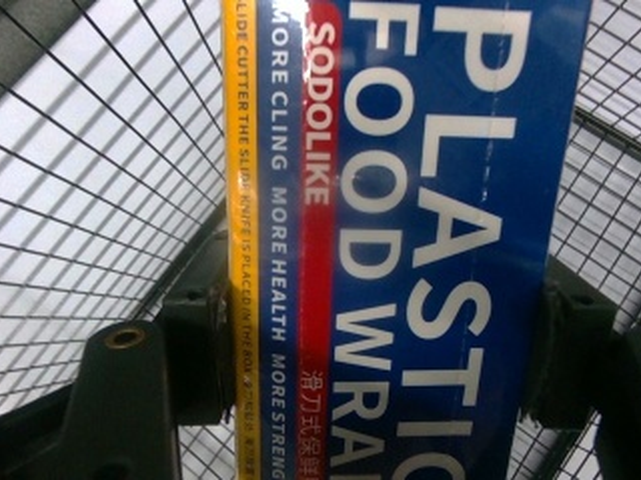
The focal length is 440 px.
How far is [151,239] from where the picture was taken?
0.201m

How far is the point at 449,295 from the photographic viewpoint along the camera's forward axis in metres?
0.063

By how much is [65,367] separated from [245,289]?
0.626ft

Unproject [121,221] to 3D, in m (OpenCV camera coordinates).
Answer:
(-0.079, -0.008, 0.172)

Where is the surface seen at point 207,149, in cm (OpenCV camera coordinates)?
(-5.0, -4.0, 19.3)

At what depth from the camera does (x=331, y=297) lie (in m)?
0.063

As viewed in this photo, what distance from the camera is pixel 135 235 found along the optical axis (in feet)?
0.617

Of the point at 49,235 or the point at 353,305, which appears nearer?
the point at 353,305

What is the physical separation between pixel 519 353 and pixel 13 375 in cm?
19.2

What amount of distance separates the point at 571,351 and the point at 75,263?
164 mm

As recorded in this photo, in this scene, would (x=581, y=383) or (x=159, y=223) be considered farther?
(x=159, y=223)

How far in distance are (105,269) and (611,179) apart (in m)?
0.251

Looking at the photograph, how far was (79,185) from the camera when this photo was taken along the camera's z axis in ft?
0.462

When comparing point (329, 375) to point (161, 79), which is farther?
point (161, 79)

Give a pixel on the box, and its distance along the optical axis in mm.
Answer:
[459, 201], 59 mm

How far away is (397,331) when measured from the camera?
0.064 meters

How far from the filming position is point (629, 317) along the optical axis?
0.697 ft

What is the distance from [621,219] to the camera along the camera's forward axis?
222 mm
